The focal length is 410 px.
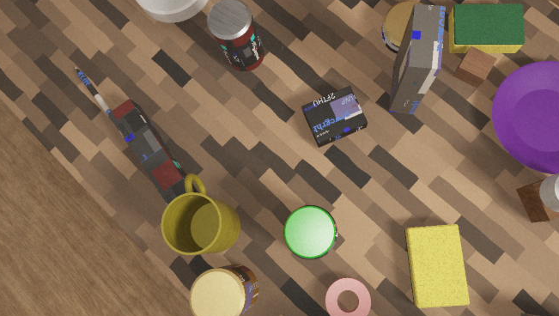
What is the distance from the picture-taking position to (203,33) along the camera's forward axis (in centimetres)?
73.5

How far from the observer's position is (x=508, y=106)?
631 mm

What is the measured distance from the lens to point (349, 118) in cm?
63.9

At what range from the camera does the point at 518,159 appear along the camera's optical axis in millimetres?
598

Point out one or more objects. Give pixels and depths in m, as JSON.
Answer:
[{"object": "sponge", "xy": [486, 27], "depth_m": 0.634}, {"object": "block", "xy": [475, 67], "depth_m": 0.624}]

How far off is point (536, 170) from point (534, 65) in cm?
16.8

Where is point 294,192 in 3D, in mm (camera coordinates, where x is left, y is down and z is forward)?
(-24, 56, 656)

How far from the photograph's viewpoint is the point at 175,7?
0.712 meters

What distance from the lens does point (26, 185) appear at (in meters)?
1.707

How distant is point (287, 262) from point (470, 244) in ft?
0.921

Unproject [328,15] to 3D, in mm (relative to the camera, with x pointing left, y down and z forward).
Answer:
(-86, -249, 712)

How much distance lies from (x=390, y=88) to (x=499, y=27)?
192 millimetres

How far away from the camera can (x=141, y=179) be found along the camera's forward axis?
27.32 inches

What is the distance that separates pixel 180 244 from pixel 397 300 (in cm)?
33.0

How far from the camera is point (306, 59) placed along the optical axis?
0.700 meters
